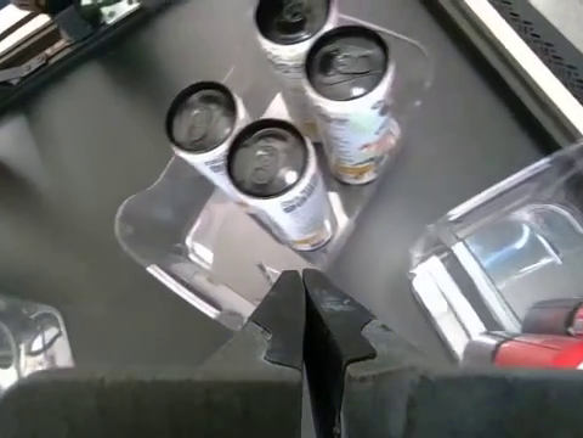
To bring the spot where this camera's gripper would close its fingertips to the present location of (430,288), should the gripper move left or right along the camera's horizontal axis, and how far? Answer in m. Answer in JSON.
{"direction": "right", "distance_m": 0.121}

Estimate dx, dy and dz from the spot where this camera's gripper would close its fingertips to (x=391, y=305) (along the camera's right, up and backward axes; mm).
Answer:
(88, -59, -253)

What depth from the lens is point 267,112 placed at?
0.438m

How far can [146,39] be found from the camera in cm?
50.3

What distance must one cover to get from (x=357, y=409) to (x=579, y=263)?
0.361 meters

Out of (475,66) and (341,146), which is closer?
(341,146)

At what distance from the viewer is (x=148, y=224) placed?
0.430m

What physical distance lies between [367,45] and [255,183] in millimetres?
104

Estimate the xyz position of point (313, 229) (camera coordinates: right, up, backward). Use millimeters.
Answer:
(17, -8, -317)

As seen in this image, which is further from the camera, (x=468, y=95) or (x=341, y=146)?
(x=468, y=95)

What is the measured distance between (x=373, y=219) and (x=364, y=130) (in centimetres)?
13.3

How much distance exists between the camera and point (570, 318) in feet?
1.090

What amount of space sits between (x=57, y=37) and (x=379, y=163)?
1.534ft

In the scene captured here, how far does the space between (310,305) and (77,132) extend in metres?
0.506

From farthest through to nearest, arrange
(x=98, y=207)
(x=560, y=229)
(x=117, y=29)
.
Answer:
(x=117, y=29) > (x=98, y=207) > (x=560, y=229)

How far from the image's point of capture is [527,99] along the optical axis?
0.374 meters

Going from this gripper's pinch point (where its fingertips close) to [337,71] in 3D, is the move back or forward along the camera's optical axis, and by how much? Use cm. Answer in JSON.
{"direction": "forward", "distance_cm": 12.8}

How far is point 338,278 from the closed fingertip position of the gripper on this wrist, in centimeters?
27.3

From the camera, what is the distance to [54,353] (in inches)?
16.22

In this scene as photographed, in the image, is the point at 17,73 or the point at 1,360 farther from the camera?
the point at 17,73

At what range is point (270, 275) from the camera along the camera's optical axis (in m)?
0.390

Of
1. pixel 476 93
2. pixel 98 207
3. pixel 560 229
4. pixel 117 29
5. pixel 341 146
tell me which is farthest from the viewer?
pixel 117 29

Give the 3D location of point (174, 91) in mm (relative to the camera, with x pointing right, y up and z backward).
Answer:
(-144, 155, -471)

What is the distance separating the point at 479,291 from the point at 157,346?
1.013 ft

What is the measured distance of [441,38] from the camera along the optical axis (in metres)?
0.417

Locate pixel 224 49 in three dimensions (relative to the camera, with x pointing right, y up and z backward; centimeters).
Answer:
(-8.3, 20.6, -47.3)

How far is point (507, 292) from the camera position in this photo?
0.348 meters
